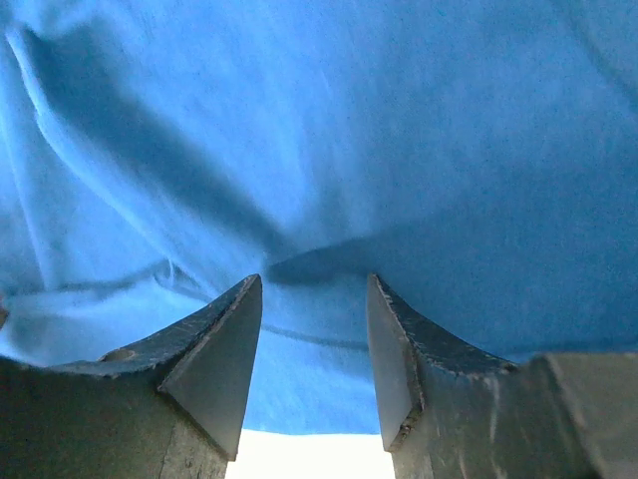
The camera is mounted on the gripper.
- How much distance separates the camera from the spot at (192,88)? [cm] Digits only.
= 15.1
- which is nearer, the spot at (129,337) or the spot at (248,49)
= spot at (248,49)
- The spot at (204,30) and the spot at (570,263): which of them is farther from the lens?
= spot at (204,30)
- Please verify whether the lens is less than 4.7 cm from the spot at (421,317). Answer yes or no.
= No
- From this vantage point, how far off is the spot at (522,35)? [cm] Digits only.
= 10.3
- Compute the norm of the vector from the spot at (129,337) to the spot at (522,35). [cm] Digits only.
= 22.3
